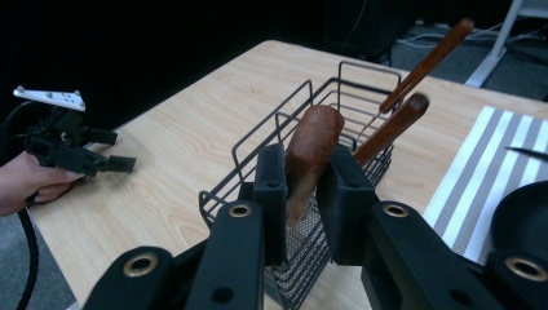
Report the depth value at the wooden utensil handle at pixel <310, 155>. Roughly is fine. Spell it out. eight centimetres
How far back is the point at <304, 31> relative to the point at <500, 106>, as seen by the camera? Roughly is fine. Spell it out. one hundred five centimetres
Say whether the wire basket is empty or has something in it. The wire basket has something in it, with wooden handles sticking out of it.
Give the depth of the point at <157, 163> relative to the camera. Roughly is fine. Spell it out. forty-four centimetres
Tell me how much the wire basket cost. I can't tell what the wire basket cost from the photo.
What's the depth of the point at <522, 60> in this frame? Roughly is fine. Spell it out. one hundred fifty-six centimetres
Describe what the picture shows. A black gripper holds a brown wooden handle over a dark wire basket on a light wood table, with more wooden handles in the basket, a striped mat to the right, and a hand with another black gripper device at the left.
